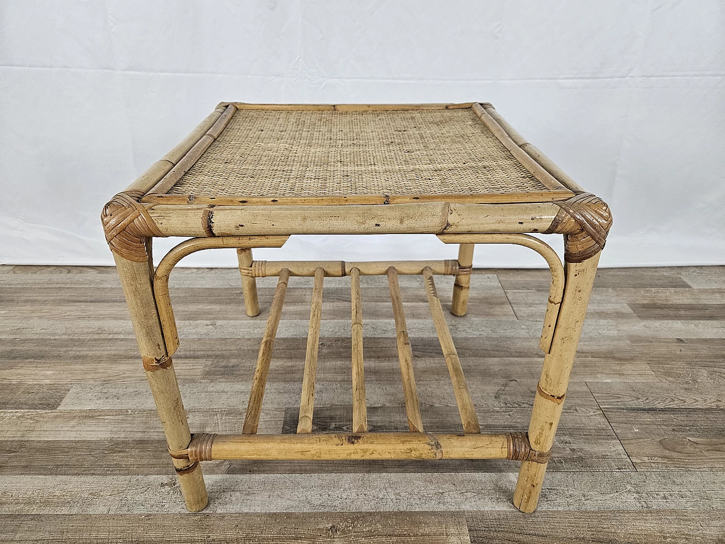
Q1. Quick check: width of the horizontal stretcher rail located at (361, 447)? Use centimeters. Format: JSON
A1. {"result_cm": 3}

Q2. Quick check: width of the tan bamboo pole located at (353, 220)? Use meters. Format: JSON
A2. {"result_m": 0.03}

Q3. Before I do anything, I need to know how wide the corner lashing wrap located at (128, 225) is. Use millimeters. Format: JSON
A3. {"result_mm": 51}

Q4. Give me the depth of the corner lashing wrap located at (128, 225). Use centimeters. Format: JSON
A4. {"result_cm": 72}

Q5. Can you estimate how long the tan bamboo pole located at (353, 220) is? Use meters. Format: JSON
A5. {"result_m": 0.42}

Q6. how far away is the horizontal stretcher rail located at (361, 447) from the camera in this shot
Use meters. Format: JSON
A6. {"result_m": 0.85}

